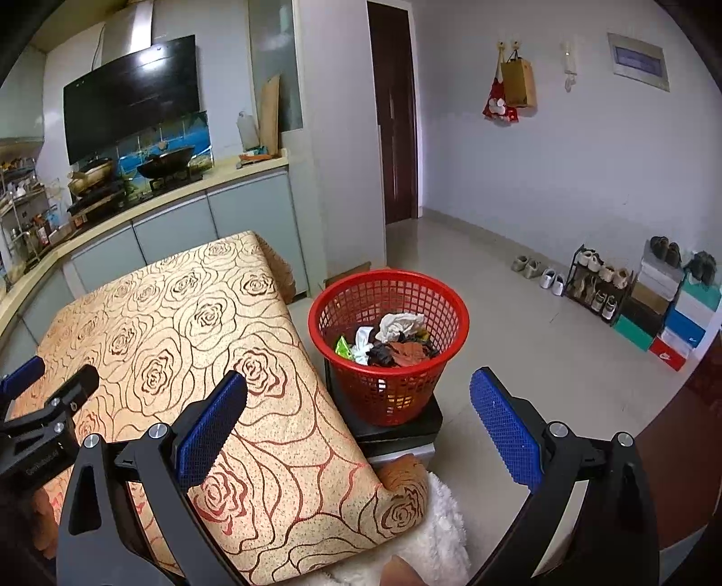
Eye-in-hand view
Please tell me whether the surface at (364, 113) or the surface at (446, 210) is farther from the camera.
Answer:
surface at (446, 210)
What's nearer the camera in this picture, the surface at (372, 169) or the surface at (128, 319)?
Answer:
surface at (128, 319)
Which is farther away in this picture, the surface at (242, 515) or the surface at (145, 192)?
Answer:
surface at (145, 192)
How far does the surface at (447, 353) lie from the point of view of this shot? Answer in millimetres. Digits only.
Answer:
288
